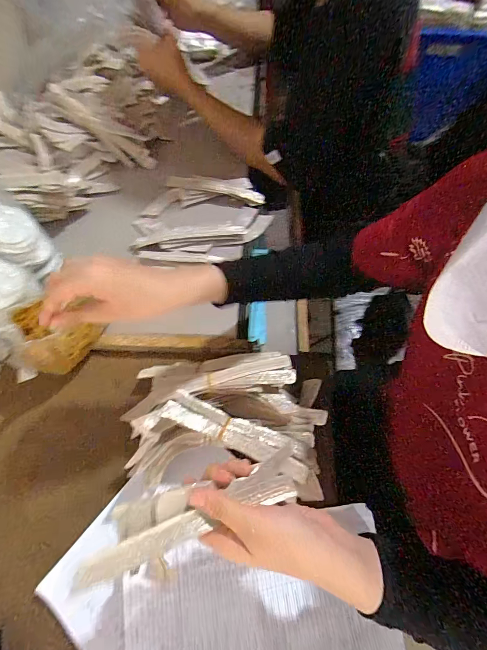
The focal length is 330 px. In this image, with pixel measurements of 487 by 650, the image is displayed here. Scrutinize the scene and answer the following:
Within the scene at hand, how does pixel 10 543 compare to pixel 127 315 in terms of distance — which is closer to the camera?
pixel 127 315

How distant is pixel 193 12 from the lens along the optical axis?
2.266ft

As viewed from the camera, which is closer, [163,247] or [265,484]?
[265,484]

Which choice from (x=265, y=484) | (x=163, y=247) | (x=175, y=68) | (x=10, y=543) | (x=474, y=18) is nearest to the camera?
(x=265, y=484)

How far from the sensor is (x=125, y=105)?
0.685 m

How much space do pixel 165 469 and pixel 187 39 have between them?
0.899 metres

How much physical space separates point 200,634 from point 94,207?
2.134ft

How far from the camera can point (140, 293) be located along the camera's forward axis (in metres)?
0.339

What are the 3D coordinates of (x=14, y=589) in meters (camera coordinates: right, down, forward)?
(-0.266, 0.306, 0.380)

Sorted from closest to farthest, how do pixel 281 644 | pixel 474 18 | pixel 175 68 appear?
1. pixel 281 644
2. pixel 175 68
3. pixel 474 18

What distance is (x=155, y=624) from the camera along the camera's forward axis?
35.2 centimetres

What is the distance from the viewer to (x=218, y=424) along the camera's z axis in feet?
1.268

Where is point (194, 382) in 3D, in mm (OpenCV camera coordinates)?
(-64, 74, 426)

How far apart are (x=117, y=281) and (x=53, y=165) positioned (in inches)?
17.36

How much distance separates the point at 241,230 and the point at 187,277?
0.824 feet

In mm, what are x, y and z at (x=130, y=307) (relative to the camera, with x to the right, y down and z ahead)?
(-117, -18, 339)

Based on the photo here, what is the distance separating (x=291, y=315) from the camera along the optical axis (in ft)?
2.028

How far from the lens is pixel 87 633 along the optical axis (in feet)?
1.148

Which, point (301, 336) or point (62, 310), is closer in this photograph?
point (62, 310)

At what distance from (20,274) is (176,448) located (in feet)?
1.126

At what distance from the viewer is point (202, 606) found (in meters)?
0.358

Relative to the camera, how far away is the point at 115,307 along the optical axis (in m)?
0.334
